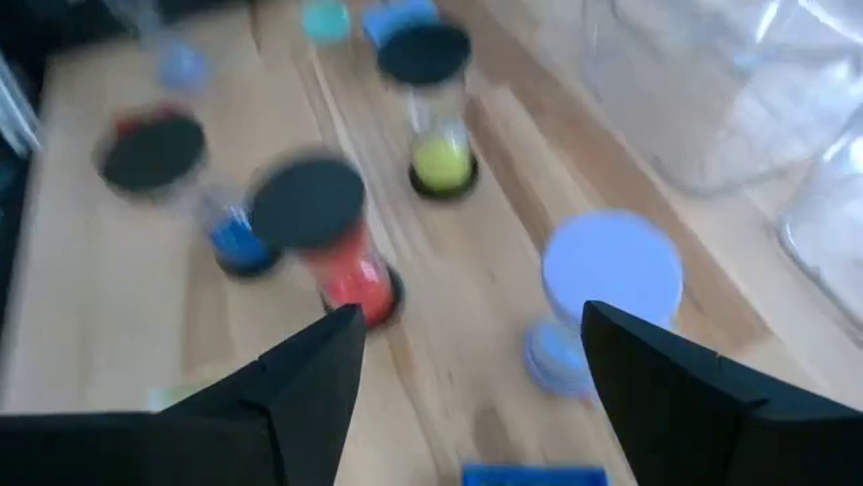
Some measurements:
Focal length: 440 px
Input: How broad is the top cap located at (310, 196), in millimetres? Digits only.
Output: 44
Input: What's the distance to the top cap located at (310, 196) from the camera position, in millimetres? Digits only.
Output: 169
